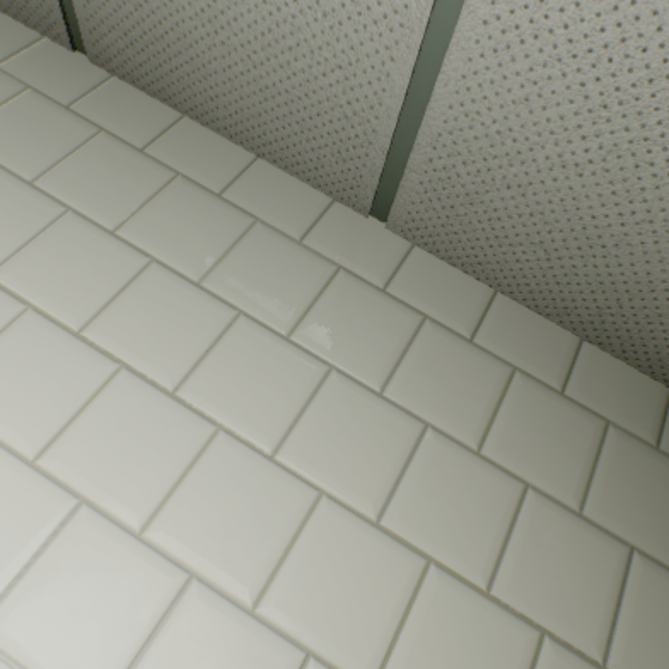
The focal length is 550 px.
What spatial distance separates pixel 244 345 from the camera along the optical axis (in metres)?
1.24

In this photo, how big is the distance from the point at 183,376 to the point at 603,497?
3.14 feet

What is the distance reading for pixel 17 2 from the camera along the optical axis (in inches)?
61.6

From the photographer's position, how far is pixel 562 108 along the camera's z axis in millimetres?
975

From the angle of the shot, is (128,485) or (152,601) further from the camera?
(128,485)

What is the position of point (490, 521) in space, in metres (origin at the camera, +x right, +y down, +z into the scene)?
(0.33, 0.39, 1.14)

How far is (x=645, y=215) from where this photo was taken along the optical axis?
1045 mm

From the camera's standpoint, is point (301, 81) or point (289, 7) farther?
point (301, 81)

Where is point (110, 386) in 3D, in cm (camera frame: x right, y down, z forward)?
(-46, 11, 116)

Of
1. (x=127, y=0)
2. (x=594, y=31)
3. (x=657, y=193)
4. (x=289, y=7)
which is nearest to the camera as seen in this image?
(x=594, y=31)

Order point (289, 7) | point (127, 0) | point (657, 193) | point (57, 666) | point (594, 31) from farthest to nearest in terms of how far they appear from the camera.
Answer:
1. point (127, 0)
2. point (289, 7)
3. point (657, 193)
4. point (57, 666)
5. point (594, 31)

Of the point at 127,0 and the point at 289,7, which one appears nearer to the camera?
the point at 289,7

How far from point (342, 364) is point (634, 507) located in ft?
2.36

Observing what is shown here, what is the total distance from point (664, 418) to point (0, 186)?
1716mm

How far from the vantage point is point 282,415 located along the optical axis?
3.87ft

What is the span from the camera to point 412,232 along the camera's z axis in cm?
143

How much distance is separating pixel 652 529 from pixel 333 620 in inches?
28.4

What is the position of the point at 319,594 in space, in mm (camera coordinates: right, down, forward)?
(-24, 482, 1030)

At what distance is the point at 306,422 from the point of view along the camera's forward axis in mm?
1181

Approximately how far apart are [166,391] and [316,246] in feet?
1.71

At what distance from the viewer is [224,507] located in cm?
108

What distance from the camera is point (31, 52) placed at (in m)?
1.58

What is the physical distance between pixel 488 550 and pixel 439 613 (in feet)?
0.53
